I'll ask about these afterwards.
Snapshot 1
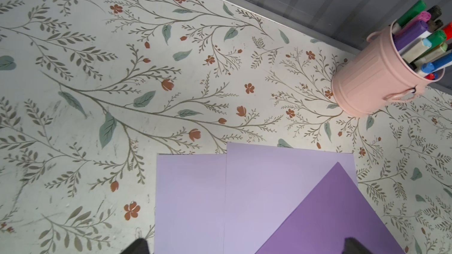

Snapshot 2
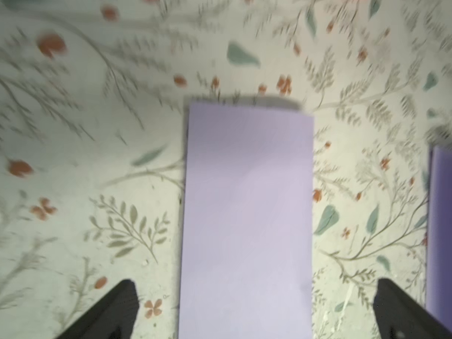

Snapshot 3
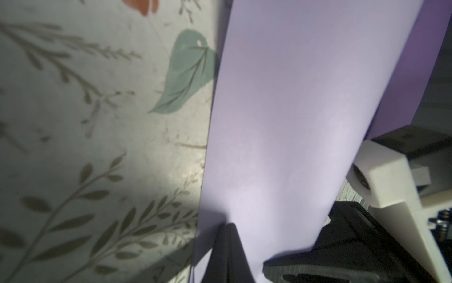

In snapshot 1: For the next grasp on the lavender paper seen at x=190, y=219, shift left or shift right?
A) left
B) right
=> A)
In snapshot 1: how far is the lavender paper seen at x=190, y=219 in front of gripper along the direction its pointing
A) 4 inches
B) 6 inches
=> A)
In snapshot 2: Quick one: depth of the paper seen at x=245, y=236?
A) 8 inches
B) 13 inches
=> A)
